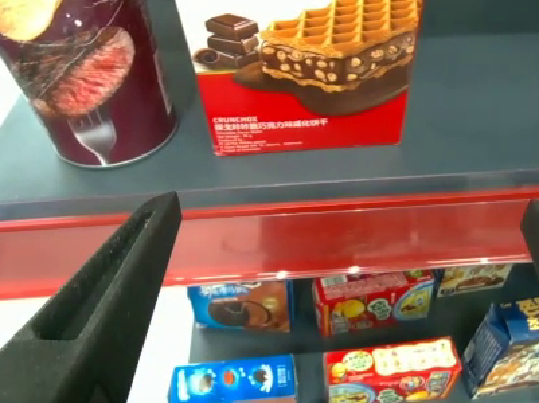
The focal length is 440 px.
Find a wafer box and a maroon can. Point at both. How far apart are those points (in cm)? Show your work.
Wafer box: pixel (303, 54), depth ≈ 18.3 cm
Maroon can: pixel (71, 38), depth ≈ 17.5 cm
Gap in the image plane ≈ 9.3 cm
Depth gap = 18.3 − 17.5 = 0.8 cm
Distance = √(gap in the image plane² + depth gap²) = √(9.3² + 0.8²) = 9.3 cm
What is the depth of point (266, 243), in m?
0.21
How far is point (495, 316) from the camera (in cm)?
44.6
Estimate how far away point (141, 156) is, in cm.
22.2
